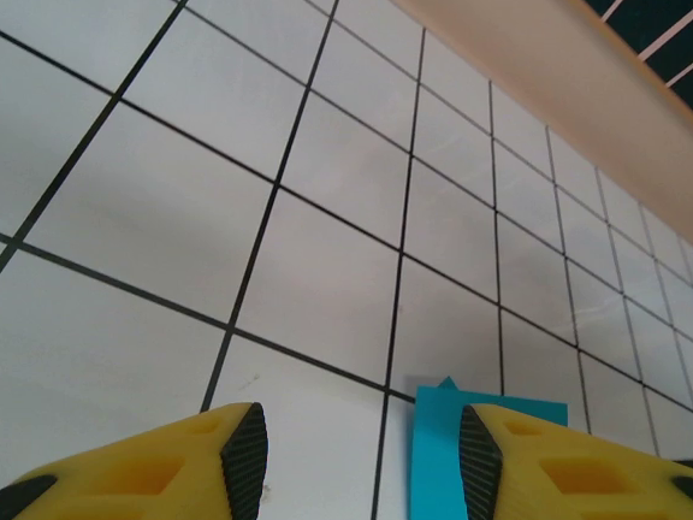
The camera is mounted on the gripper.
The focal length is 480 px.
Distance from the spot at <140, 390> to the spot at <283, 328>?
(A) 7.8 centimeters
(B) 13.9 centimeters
(A)

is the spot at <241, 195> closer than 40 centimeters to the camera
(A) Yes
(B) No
(A)

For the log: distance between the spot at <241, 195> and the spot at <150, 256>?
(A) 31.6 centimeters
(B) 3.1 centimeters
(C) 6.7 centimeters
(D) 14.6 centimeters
(C)

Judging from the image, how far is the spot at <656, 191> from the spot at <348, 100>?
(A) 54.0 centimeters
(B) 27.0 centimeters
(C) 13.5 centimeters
(A)

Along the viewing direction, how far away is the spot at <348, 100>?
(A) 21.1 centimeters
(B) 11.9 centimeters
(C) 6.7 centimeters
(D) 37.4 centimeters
(D)

